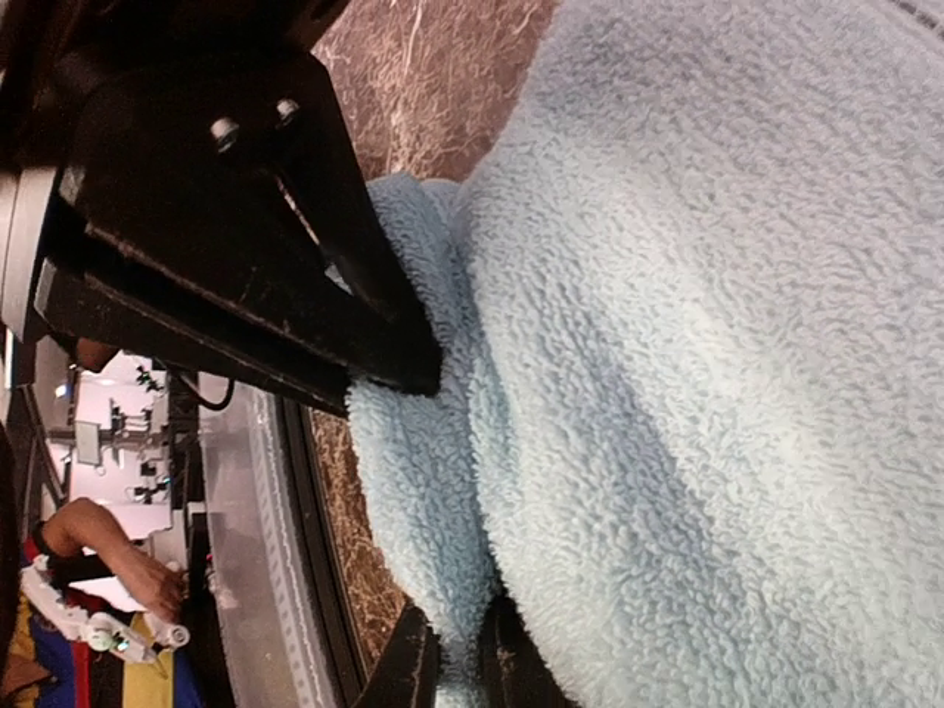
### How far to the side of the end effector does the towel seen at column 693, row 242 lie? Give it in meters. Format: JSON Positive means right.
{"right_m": 0.032}

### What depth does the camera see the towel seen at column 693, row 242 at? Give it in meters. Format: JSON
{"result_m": 0.063}

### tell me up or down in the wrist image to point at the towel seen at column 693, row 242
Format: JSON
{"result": "up"}

